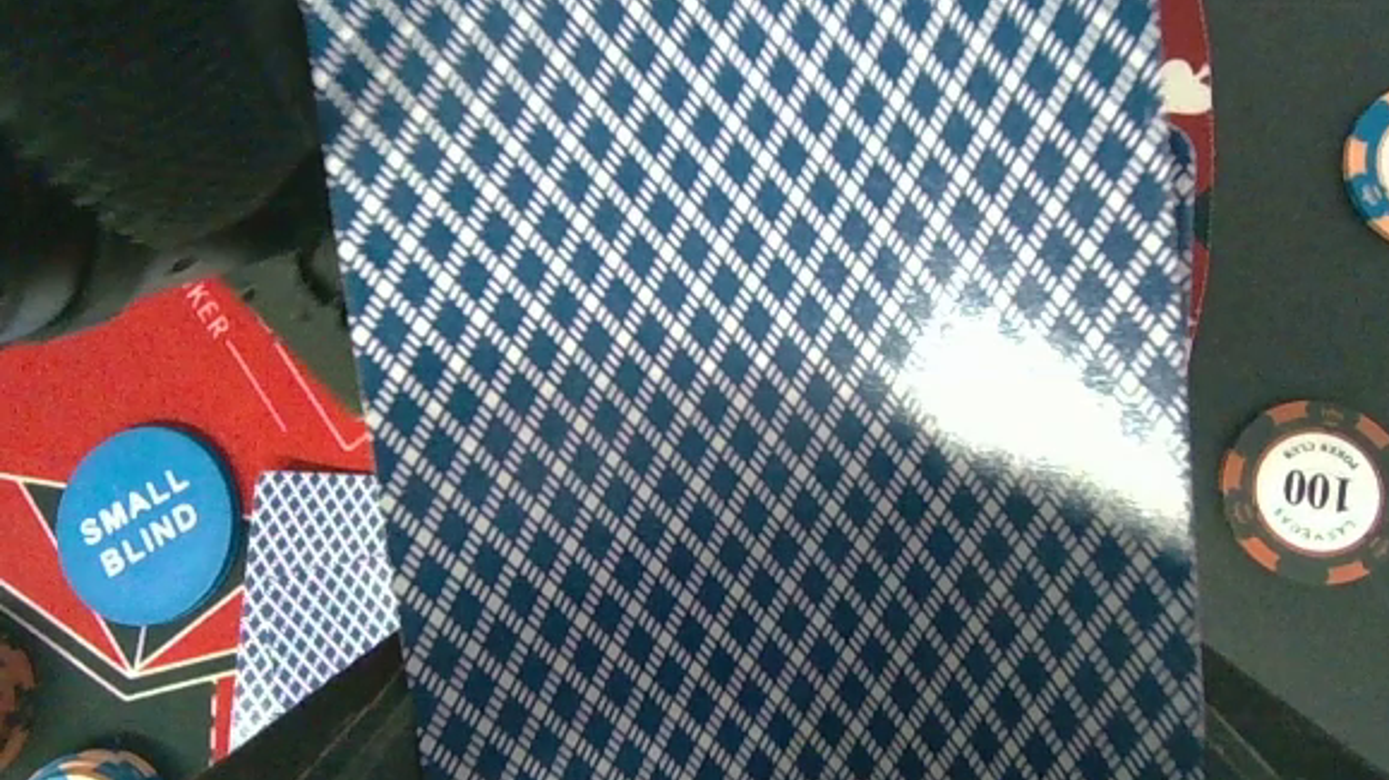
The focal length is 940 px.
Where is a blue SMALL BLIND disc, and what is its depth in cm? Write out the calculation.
Location: (145, 522)
Edge pixels: (121, 433), (174, 620)
Apparent span = sqrt((174 - 121)**2 + (620 - 433)**2) = 194 px
Actual span ~ 4.9 cm
Depth = focal length * actual span / apparent span = 940 * 4.9 / 194 = 23.7 cm
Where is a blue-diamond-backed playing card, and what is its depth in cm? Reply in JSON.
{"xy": [768, 380], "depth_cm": 6.8}
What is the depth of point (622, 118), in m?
0.068
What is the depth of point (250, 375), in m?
0.236
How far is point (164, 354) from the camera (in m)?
0.240
